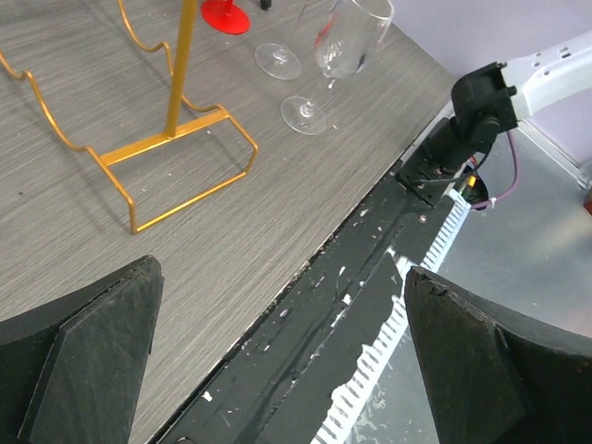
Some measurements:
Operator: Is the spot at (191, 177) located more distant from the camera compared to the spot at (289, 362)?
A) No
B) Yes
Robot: B) Yes
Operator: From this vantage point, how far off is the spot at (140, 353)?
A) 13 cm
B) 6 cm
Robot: A) 13 cm
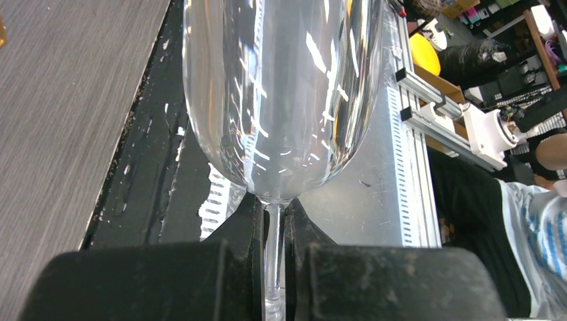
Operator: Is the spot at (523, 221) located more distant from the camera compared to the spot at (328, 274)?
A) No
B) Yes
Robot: B) Yes
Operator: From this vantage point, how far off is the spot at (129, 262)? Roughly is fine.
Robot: 3 cm
